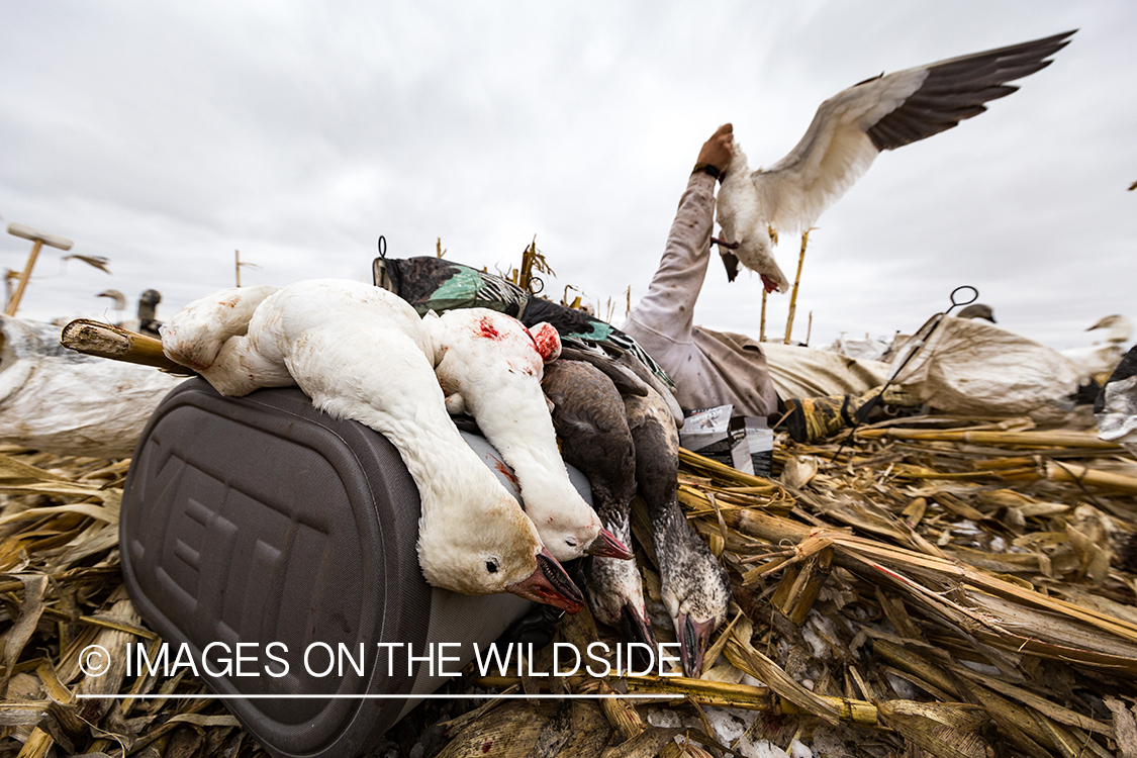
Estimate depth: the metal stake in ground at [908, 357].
108.5cm
